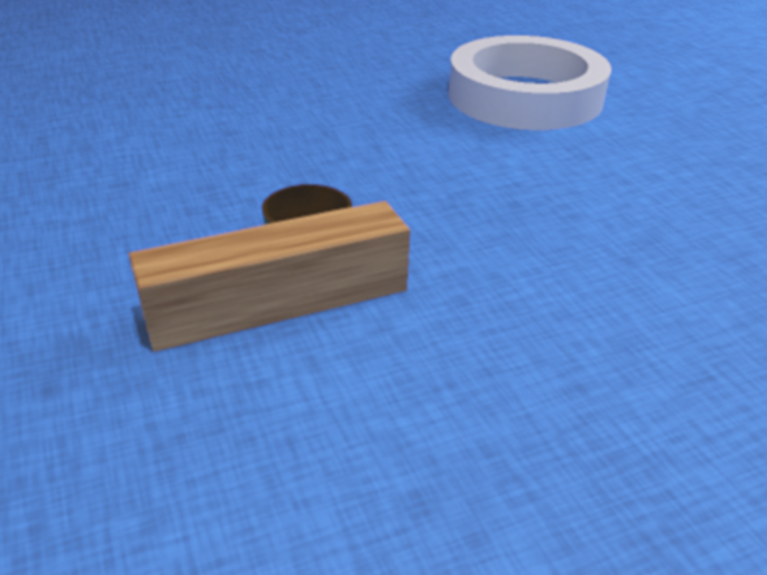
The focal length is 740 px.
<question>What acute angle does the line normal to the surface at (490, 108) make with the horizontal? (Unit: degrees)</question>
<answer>0 deg</answer>
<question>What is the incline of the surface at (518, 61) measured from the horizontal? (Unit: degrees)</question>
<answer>90 deg</answer>
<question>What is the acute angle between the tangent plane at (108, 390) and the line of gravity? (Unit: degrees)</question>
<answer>90 deg</answer>
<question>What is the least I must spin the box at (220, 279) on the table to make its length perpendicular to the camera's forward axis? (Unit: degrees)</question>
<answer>23 deg</answer>
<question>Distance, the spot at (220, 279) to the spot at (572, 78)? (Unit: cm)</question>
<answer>33.8 centimeters</answer>
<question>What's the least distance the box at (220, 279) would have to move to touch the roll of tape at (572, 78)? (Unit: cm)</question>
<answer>17.1 centimeters</answer>
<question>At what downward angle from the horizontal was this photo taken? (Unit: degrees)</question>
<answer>36 deg</answer>
